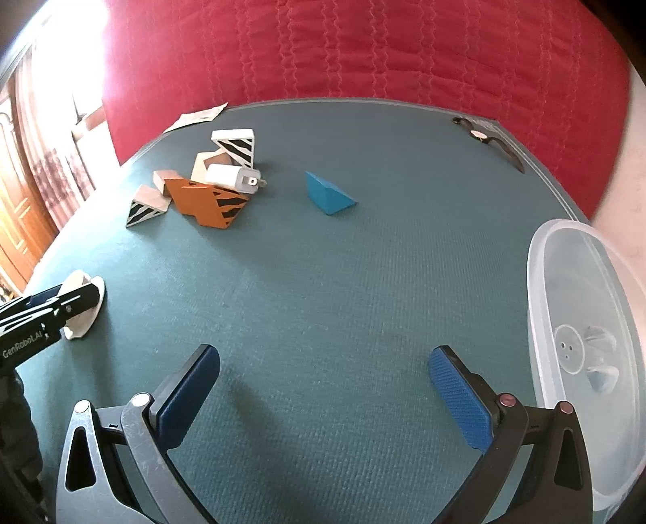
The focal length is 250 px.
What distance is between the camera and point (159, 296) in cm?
14.9

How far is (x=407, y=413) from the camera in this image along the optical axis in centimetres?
9.9

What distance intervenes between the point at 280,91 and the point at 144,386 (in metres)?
0.59

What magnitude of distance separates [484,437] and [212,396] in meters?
0.12

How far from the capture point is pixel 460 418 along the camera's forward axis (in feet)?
0.24

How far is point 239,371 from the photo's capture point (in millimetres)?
117

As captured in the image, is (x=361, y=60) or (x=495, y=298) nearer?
(x=495, y=298)

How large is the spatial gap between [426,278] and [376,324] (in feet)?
0.15

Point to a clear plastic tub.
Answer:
(585, 346)

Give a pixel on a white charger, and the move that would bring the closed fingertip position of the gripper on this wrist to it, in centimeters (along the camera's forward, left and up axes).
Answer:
(234, 177), offset (5.6, 7.4, 11.6)

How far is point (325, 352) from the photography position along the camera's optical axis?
0.12 metres

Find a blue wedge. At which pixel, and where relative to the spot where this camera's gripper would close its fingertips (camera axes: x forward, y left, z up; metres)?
[327, 195], offset (0.043, -0.002, 0.092)

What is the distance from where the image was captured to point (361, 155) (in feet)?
0.82

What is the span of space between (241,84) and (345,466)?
2.212ft

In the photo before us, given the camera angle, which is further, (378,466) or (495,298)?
(495,298)

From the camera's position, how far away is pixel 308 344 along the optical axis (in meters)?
0.12

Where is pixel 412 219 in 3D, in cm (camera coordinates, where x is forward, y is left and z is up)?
(18.0, -6.8, 4.2)

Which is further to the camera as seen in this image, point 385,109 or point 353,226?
point 385,109

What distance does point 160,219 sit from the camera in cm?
20.5

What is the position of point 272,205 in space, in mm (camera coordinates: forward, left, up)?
(200, 42, 57)
